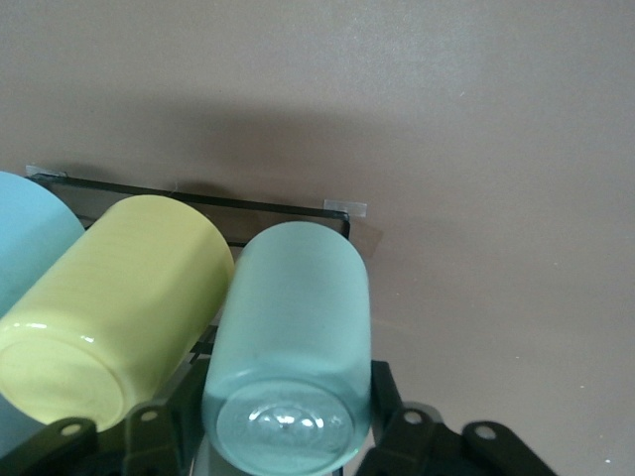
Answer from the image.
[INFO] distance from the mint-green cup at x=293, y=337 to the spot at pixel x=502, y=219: 207 millimeters
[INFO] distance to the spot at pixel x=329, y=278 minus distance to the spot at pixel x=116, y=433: 49 millimeters
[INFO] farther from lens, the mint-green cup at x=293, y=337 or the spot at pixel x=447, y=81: the spot at pixel x=447, y=81
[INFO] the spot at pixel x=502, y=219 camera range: 275 millimeters
